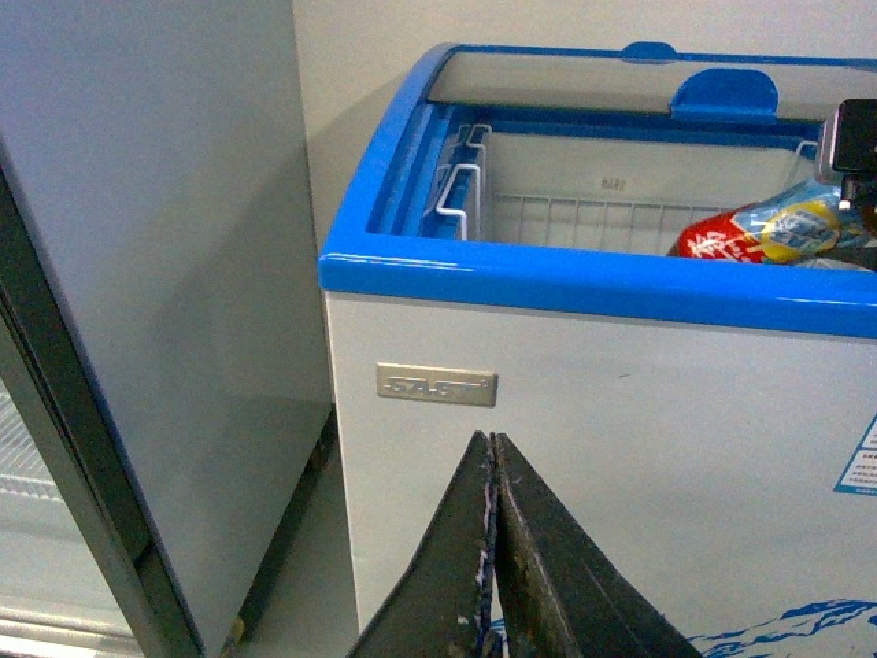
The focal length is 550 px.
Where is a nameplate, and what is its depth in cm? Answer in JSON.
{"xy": [436, 385], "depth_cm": 31.1}
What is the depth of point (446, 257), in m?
0.273
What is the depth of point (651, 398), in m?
0.296
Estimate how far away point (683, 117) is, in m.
0.427
